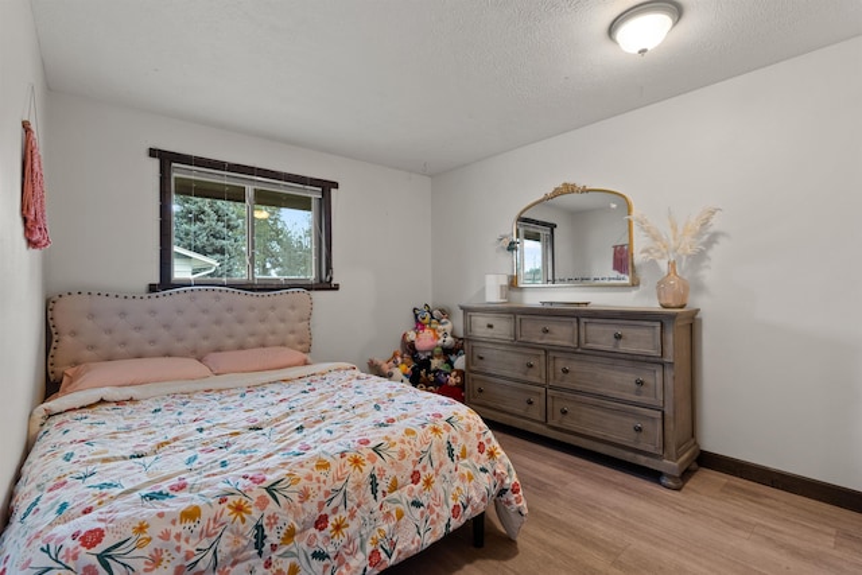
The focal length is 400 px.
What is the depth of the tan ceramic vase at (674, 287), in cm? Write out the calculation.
Edge pixels: (672, 260), (672, 308)
Actual span: about 31.2 cm
Span in the image = 308 - 260 = 48 px
Distance from the camera = focal length * actual span / span in the image = 400 * 31.2 / 48 = 260.0 cm
